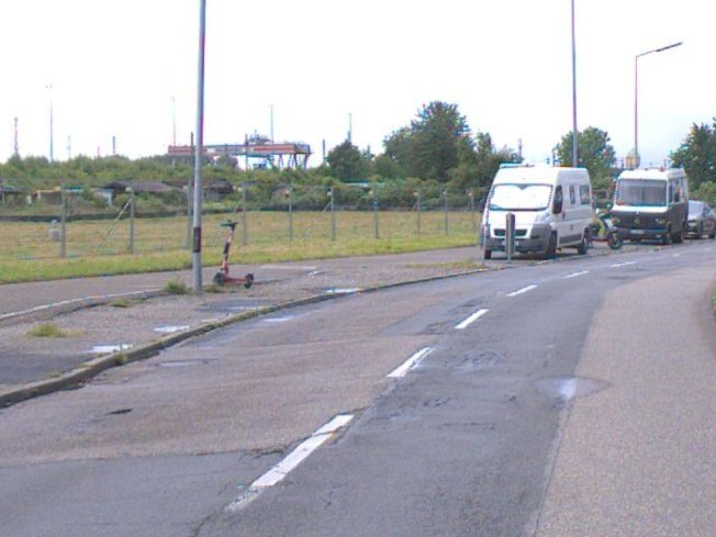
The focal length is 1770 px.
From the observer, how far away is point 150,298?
31.0 metres

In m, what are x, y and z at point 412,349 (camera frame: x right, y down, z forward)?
(0.57, 0.80, 18.55)

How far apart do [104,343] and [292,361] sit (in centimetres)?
430

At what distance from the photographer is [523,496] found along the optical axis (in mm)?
8810

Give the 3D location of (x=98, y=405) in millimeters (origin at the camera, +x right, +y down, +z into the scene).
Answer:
(-2144, 1087, 15326)

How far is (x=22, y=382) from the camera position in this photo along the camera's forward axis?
17.1 metres

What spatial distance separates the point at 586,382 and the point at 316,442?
3.96 metres

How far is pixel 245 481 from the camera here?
9.80m

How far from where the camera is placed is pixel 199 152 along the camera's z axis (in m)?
32.4

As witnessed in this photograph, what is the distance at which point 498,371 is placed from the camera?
52.1 feet

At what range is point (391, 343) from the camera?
64.8 ft

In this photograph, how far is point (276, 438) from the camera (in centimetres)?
1171

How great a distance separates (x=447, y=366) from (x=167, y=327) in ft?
28.7

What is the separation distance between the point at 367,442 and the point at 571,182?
3970cm

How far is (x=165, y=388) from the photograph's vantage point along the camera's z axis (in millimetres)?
17440

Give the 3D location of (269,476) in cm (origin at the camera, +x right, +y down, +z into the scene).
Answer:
(-47, 108, 994)

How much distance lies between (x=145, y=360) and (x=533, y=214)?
28979mm
